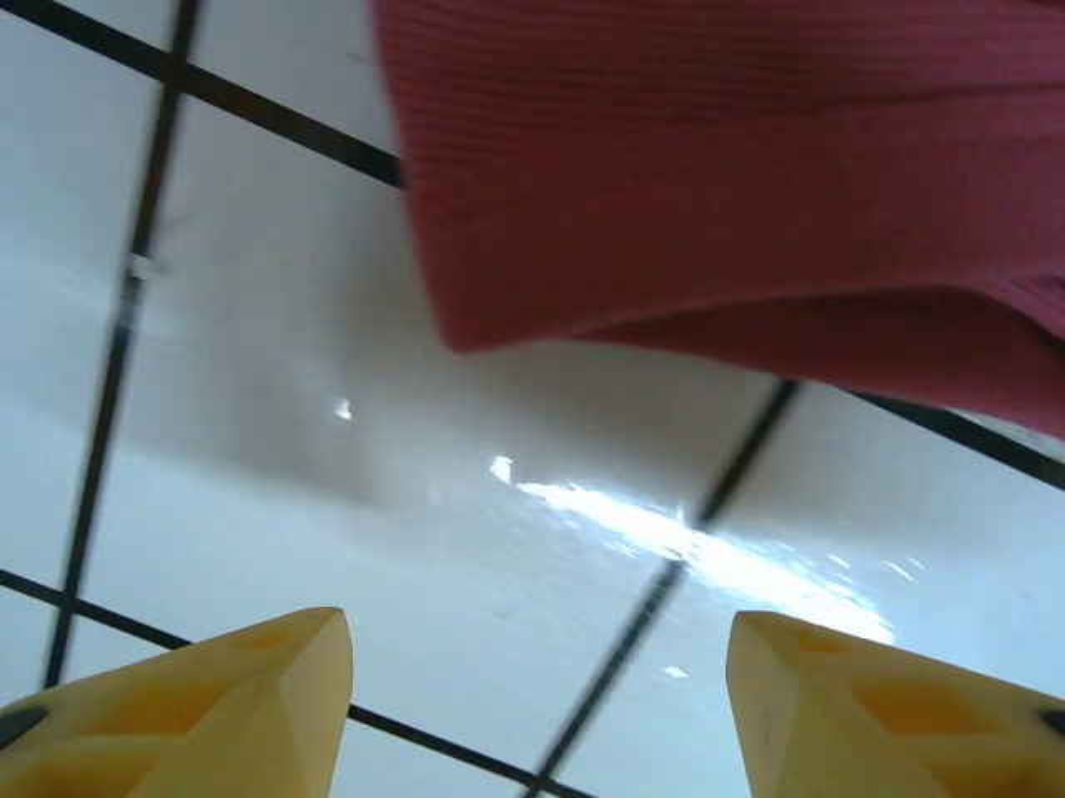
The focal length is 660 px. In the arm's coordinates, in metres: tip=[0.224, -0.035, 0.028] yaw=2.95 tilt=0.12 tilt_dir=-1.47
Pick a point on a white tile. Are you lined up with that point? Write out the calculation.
White tile: pixel (75, 108)
Spot straight below the gripper: (543, 556)
Gap right in the image ≈ -0.067 m
Gap up in the image ≈ 0.073 m
Image right, in the arm's axes = (cos(yaw), sin(yaw)) = (cos(2.95), sin(2.95)) = (-0.982, 0.190)
Image up, in the arm's axes = (-sin(yaw), cos(yaw)) = (-0.190, -0.982)
Move = gap right × image right + gap up × image up = -0.067 × (-0.982, 0.190) + 0.073 × (-0.190, -0.982) = (0.052, -0.084) m
New position = tip + move = (0.224, -0.035) + (0.052, -0.084) = (0.276, -0.119) m
Length of the move = √(0.052² + (-0.084)²) = 0.099 m
Lined up (within 0.02 m)? 0.099 ≥ 0.02, so no
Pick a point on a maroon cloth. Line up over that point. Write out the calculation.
Maroon cloth: pixel (811, 190)
Spot straight below the gripper: (543, 556)
Gap right in the image ≈ 0.033 m
Gap up in the image ≈ 0.060 m
Image right, in the arm's axes = (cos(yaw), sin(yaw)) = (cos(2.95), sin(2.95)) = (-0.982, 0.190)
Image up, in the arm's axes = (-sin(yaw), cos(yaw)) = (-0.190, -0.982)
Move = gap right × image right + gap up × image up = 0.033 × (-0.982, 0.190) + 0.060 × (-0.190, -0.982) = (-0.044, -0.053) m
New position = tip + move = (0.224, -0.035) + (-0.044, -0.053) = (0.180, -0.088) m
Length of the move = √((-0.044)² + (-0.053)²) = 0.069 m
Lined up before the move (within 0.02 m)? 0.069 ≥ 0.02, so no
